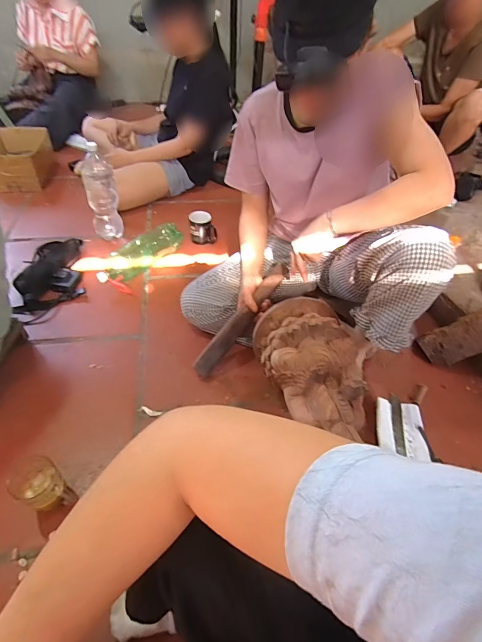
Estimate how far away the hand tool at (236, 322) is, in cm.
91.9
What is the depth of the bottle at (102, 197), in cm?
122.6
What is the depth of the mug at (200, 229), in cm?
129.6
